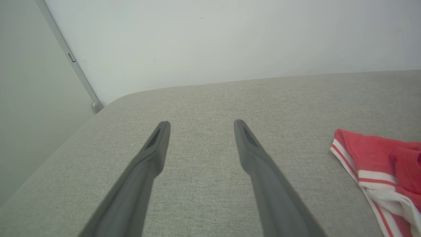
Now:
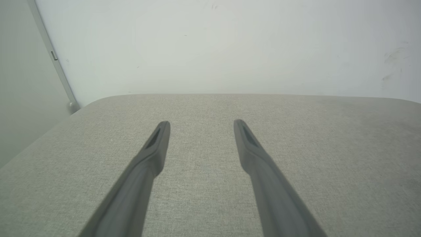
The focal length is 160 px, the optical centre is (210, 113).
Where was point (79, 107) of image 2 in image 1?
[103, 107]
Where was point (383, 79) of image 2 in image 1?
out of view
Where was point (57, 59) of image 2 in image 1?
[75, 61]
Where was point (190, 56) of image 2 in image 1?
[209, 41]
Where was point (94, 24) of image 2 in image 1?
[105, 19]
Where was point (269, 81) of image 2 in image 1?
[301, 61]
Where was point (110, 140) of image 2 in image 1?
[131, 144]
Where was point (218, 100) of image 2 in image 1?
[246, 88]
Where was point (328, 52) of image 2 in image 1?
[374, 18]
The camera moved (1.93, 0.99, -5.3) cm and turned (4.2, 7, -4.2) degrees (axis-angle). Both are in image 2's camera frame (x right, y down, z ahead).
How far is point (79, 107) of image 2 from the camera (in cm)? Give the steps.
Same point in image 1: (103, 107)
Lens distortion: small
With the camera's turn undone = (103, 107) rotated by (-4.2, -7, 4.2) degrees = (73, 109)
Shift in x = 73 - 79 = -6 px, too small to triangulate
Depth by eye ≈ 79.1 cm
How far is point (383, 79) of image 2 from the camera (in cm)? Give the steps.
Same point in image 1: out of view, so can't triangulate
Depth by eye ≈ 65.0 cm
